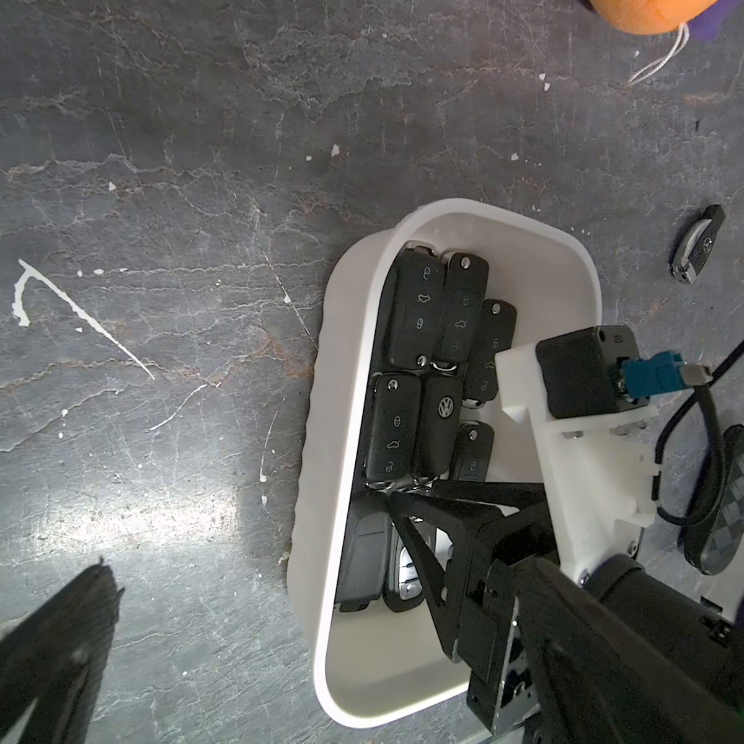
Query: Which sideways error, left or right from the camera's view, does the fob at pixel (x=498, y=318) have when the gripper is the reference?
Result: right
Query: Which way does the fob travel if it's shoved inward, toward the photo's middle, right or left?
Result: left
